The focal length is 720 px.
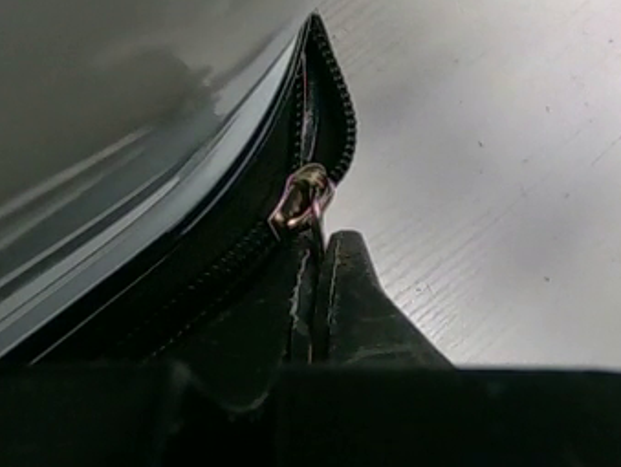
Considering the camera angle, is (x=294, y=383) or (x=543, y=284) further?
(x=543, y=284)

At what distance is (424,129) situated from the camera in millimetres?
268

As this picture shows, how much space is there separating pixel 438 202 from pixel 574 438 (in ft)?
0.79

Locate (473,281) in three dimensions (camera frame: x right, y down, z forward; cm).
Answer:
(6.2, 1.8, 27.0)

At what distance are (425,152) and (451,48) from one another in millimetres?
44

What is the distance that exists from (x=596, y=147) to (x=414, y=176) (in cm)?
8.3

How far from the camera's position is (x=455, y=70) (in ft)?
0.90

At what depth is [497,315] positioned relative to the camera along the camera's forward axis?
0.892 feet

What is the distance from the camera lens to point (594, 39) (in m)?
0.29

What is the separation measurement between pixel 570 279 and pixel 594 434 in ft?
0.87

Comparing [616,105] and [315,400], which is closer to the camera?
[315,400]

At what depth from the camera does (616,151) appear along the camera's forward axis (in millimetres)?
290

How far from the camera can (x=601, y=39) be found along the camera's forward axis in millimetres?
291

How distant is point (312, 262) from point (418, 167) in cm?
15.0

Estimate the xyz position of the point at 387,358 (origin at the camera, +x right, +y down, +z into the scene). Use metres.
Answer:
(0.009, 0.014, 0.083)

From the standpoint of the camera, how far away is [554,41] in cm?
28.5

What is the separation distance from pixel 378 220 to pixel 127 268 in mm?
150

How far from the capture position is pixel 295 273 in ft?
0.38

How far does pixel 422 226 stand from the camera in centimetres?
26.6

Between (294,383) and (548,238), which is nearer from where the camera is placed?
(294,383)

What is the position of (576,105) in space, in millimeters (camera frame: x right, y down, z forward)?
(110, -53, 286)
